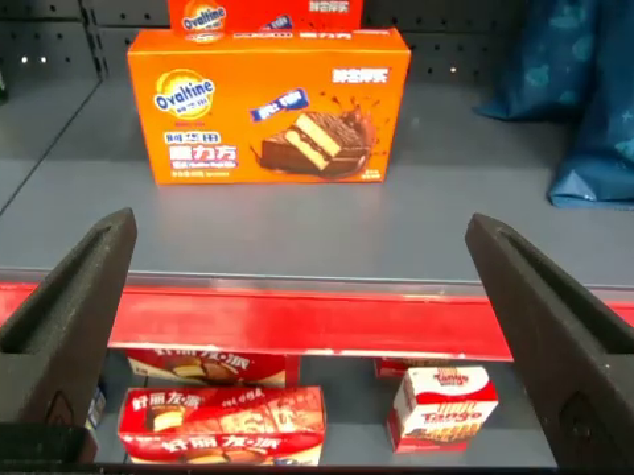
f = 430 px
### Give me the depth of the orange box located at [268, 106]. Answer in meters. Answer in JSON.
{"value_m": 0.289}

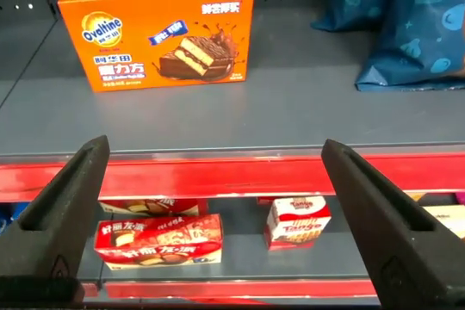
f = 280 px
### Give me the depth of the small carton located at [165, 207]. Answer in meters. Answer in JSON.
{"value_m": 0.625}

